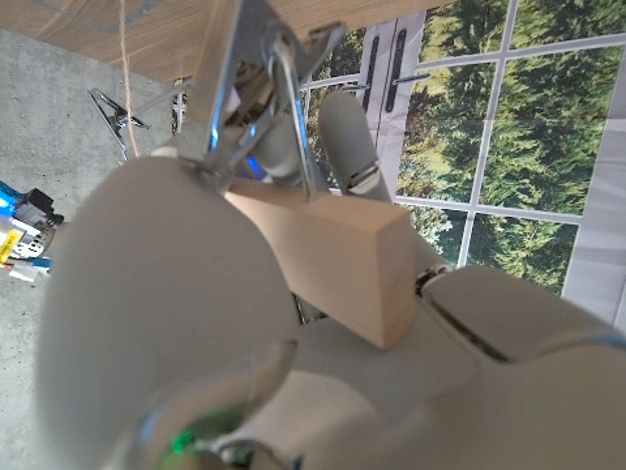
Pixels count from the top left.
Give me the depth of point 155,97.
I'd estimate 89.0 cm.
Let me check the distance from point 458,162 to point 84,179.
94.3 cm or so.
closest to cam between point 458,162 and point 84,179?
Point 458,162 is the nearer one.
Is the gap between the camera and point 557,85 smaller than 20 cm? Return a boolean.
False
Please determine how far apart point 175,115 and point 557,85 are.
Estimated: 94.0 cm.
